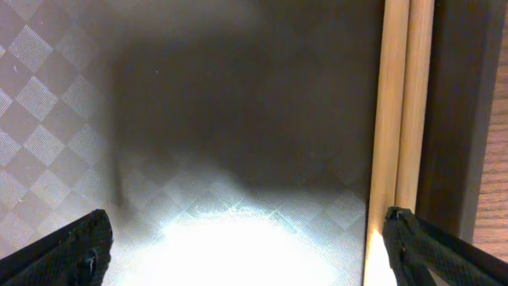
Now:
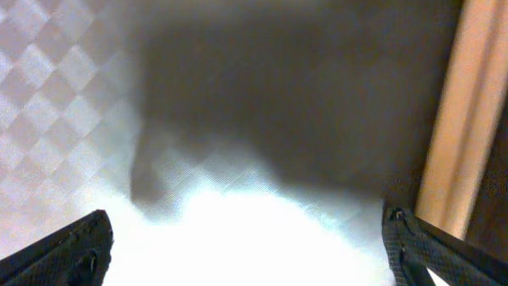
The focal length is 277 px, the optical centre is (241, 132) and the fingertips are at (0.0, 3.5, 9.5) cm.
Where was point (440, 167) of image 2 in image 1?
[385, 162]
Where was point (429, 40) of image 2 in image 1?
[360, 54]
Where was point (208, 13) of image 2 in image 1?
[164, 37]
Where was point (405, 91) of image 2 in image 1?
[346, 98]
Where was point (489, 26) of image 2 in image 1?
[406, 41]
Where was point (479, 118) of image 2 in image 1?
[410, 114]
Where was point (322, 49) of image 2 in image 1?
[269, 65]
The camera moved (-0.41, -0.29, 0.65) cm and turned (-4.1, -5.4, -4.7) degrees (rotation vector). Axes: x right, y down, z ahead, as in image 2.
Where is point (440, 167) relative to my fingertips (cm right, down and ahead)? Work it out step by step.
Match in image 1: (385, 162)
Lens distortion: small
Without the rotation = (385, 162) rotated by (4.1, 5.4, 4.7) degrees = (416, 157)
Disparity in x = 416 - 440 = -24 px
Pixels from centre = 416 - 241 = 175 px
Depth = (focal length * move right - pixels from centre * move ahead) / disparity = (277 * (-0.41) - 175 * 0.65) / (-24) = (-113.57 - 113.75) / (-24) = -227.32 / (-24) = 9.5 cm
Right of the camera = (x - centre x) * depth / focal length = (440 - 241) * 9.5 / 277 = 6.8 cm
Down from the camera = (y - centre y) * depth / focal length = (167 - 132) * 9.5 / 277 = 1.2 cm
From the fingertips = (right, down, depth) - fingertips = (6.8, 1.2, 9.5) - (0.0, 3.5, 9.5) = (6.8, -2.3, 0.0) cm
Is that point where the fingertips would close? no
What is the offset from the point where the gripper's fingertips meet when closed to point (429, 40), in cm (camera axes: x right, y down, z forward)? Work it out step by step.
Match in image 1: (360, 54)
Lens distortion: small
Without the rotation = (360, 54) rotated by (4.1, 5.4, 4.7) degrees = (403, 40)
Disparity in x = 403 - 429 = -26 px
Pixels from centre = 403 - 241 = 162 px
Depth = (focal length * move right - pixels from centre * move ahead) / disparity = (277 * (-0.41) - 162 * 0.65) / (-26) = (-113.57 - 105.3) / (-26) = -218.87 / (-26) = 8.4 cm
Right of the camera = (x - centre x) * depth / focal length = (429 - 241) * 8.4 / 277 = 5.7 cm
Down from the camera = (y - centre y) * depth / focal length = (40 - 132) * 8.4 / 277 = -2.8 cm
From the fingertips = (right, down, depth) - fingertips = (5.7, -2.8, 8.4) - (0.0, 3.5, 9.5) = (5.7, -6.3, -1.1) cm
Is that point where the fingertips would close? no
